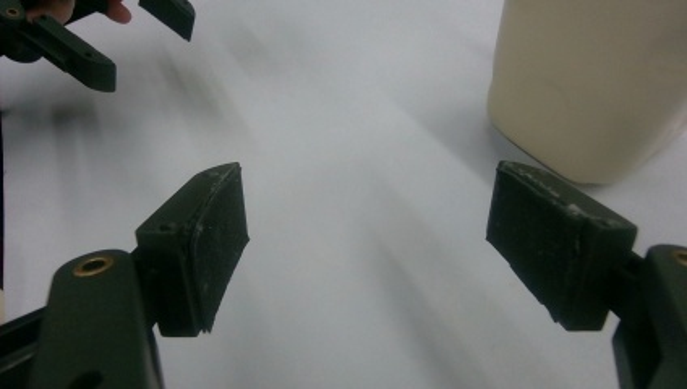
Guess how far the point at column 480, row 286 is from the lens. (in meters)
roughly 0.162 meters

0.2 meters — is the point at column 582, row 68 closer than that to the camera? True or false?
true

